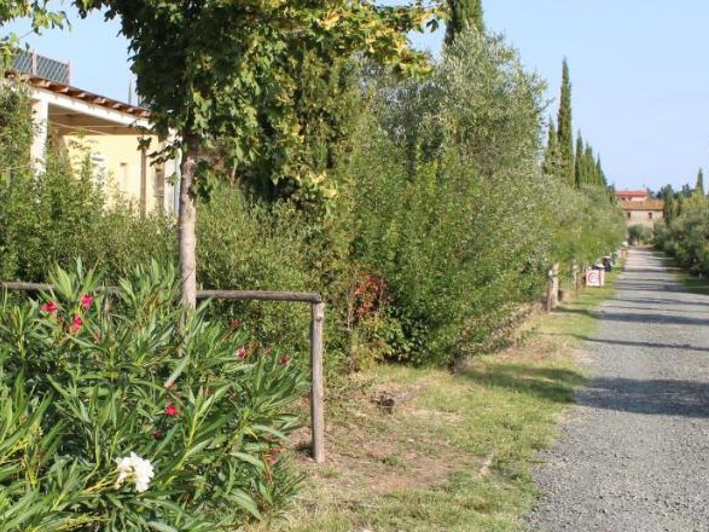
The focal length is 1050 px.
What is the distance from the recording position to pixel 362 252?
38.7 ft

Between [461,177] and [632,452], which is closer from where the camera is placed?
[632,452]

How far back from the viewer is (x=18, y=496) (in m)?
2.77

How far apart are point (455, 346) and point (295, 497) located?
23.6 ft

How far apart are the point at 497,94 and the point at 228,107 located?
16.3m

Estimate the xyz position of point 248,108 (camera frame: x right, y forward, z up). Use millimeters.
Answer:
(-631, 6211, 932)

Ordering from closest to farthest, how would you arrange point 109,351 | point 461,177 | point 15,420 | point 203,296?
point 15,420, point 109,351, point 203,296, point 461,177

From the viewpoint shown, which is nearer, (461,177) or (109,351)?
(109,351)

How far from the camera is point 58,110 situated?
65.8 feet

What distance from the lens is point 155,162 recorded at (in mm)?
6530

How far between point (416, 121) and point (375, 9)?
15.4 metres

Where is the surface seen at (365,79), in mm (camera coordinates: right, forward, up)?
(186, 21673, 3783)

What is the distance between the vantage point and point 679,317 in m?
31.2

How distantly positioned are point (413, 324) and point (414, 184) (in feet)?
5.54

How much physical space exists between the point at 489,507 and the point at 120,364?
13.3ft

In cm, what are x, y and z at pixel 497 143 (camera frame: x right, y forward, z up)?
(274, 2133, 240)

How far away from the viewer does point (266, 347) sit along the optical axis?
7.69 metres

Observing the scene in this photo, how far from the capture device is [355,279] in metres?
10.9

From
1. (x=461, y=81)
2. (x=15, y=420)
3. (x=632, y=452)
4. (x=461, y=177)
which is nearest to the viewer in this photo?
(x=15, y=420)

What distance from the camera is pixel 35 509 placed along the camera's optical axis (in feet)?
8.04

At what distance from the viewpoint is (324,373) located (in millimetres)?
9435

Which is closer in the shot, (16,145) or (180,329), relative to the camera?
(180,329)

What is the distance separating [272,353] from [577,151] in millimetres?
60830
